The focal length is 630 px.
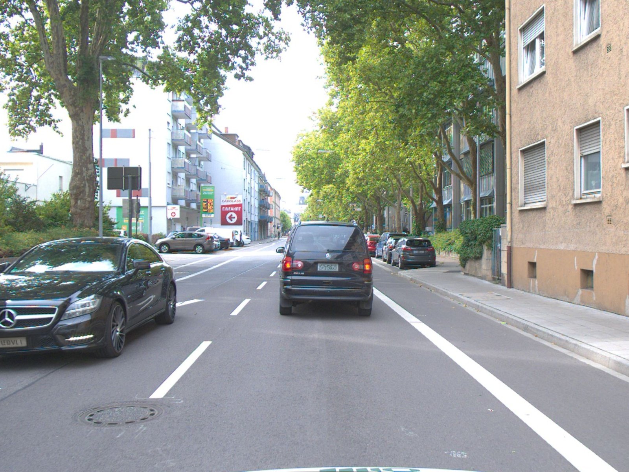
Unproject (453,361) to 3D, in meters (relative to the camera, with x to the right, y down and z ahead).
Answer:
(1.66, 1.43, 7.54)

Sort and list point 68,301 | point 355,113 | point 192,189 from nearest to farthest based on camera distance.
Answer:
point 68,301, point 355,113, point 192,189

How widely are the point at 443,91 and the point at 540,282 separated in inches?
321

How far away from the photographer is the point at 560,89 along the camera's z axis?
1367cm

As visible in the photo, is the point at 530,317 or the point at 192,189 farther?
the point at 192,189

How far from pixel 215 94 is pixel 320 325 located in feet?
100

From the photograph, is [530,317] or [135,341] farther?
[530,317]

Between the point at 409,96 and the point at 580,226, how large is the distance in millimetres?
10280

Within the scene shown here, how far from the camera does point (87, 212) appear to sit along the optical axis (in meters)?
30.3

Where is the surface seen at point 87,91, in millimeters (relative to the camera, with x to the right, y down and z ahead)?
(-10570, -6455, 30002)

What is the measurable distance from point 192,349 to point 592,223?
818cm

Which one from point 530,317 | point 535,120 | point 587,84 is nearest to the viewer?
point 530,317

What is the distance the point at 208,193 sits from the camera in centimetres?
7228

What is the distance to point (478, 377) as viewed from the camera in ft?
21.8

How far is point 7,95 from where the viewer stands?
117 ft

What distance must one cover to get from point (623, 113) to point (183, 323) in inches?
328

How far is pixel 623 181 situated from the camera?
11.0 metres

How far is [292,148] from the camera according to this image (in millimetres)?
79891

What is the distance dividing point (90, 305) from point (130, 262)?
1671 mm

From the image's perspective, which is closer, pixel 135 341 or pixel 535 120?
pixel 135 341

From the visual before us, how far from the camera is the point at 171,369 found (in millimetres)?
6993

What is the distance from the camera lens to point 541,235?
14.9 metres

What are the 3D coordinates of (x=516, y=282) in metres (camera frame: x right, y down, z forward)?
(5.34, 1.16, 16.63)
